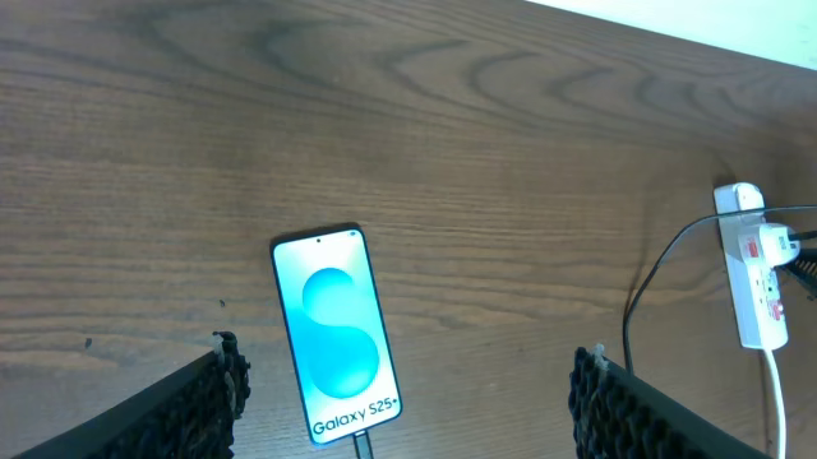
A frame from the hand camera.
With 10 inches more along my pointing direction, would I still be short of the phone located at (322, 267)?
No
For the phone located at (322, 267), what's the left/right correction for the gripper?
Left: 2.7 inches
